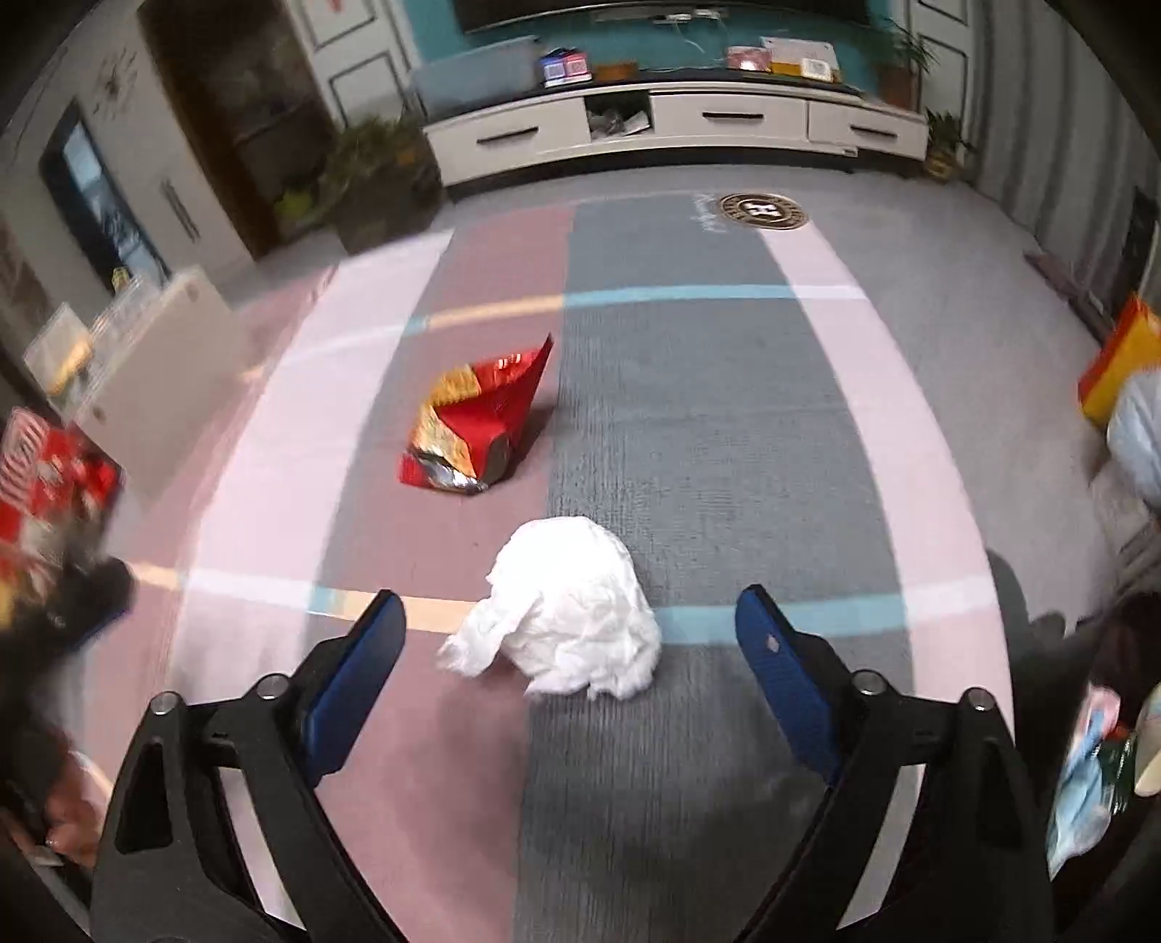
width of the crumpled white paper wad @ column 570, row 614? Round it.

Around 6 cm across.

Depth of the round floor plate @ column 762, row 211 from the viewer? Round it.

The camera is 32 cm from the round floor plate @ column 762, row 211.

